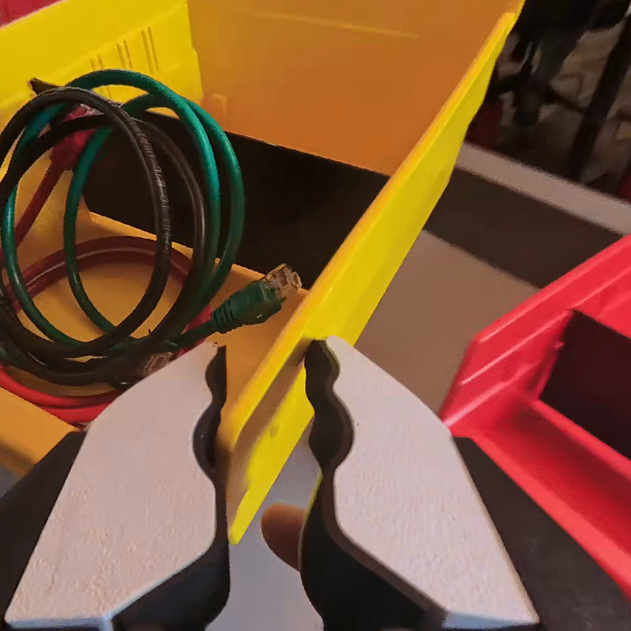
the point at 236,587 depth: 233 mm
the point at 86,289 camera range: 264 mm
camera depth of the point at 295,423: 169 mm
